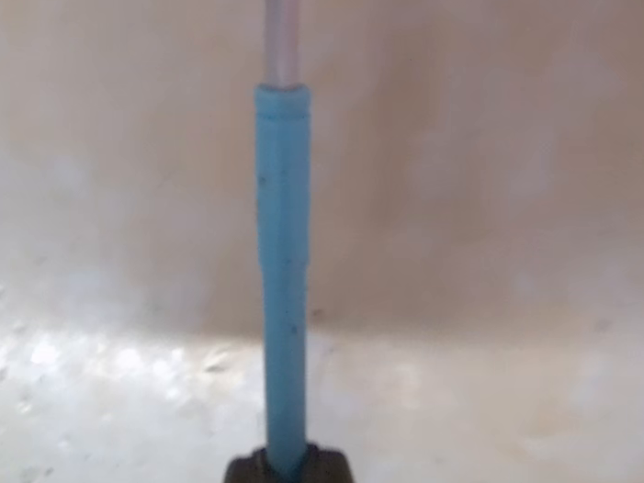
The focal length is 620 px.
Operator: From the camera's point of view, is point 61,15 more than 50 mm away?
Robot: yes
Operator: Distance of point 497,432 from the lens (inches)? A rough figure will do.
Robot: 5 in
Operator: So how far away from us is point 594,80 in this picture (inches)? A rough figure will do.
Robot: 4 in
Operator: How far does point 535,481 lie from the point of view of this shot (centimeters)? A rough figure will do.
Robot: 14 cm
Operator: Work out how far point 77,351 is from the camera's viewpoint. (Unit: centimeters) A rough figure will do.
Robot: 12 cm
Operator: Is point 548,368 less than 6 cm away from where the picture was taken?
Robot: no
